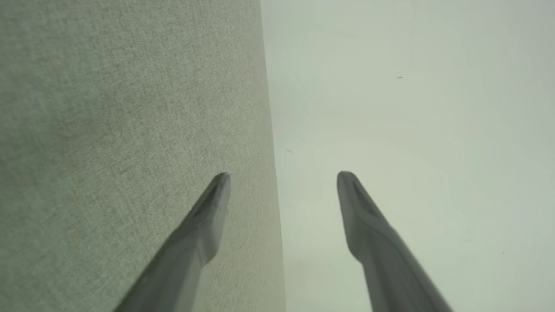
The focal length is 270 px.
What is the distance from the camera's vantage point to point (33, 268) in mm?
102

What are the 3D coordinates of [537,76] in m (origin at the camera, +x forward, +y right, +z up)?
(0.450, 0.451, 0.140)

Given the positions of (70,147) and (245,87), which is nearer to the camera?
(70,147)

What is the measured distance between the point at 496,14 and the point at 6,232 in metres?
0.626

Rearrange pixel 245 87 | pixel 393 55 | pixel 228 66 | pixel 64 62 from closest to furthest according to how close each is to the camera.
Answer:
1. pixel 64 62
2. pixel 228 66
3. pixel 245 87
4. pixel 393 55

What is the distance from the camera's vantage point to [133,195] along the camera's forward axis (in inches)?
5.83

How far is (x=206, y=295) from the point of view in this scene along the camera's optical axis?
22.6cm

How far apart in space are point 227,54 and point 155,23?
114mm

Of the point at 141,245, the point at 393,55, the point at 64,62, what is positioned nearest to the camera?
the point at 64,62

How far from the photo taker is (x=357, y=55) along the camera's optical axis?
0.509 meters

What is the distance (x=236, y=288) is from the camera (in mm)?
296

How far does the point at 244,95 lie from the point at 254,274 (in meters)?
0.243

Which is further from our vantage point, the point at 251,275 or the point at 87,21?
the point at 251,275

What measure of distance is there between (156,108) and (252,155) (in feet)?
0.644

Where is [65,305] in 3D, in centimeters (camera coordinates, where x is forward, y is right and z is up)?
(11.4, -9.7, -6.8)

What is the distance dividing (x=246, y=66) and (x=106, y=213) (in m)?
0.252

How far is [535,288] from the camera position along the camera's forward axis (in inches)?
22.94

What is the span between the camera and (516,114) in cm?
47.9

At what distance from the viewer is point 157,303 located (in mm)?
60

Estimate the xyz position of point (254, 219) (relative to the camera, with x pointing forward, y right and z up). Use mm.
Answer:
(363, -32, -87)

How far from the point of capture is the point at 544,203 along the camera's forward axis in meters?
0.526

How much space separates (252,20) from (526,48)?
1.501 feet

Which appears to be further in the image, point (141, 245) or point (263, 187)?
point (263, 187)
